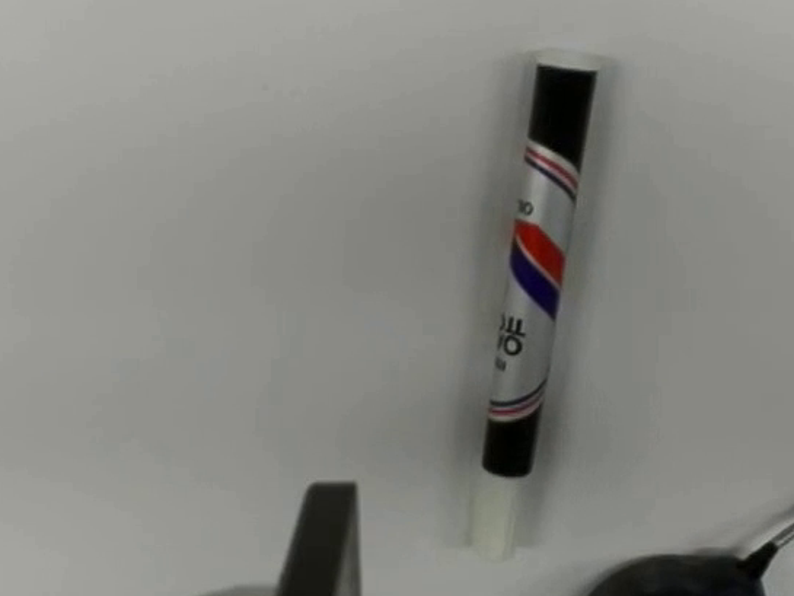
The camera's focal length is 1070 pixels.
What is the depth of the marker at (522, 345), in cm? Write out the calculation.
True span ~ 14.6 cm
Opposite edges: (490, 554), (567, 64)
Span in the image = sqrt((567 - 490)**2 + (554 - 64)**2) = 496 px
Depth = focal length * true span / span in the image = 1070 * 14.6 / 496 = 31.5 cm
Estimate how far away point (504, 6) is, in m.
0.279
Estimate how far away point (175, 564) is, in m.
0.339
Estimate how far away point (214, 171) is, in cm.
29.4
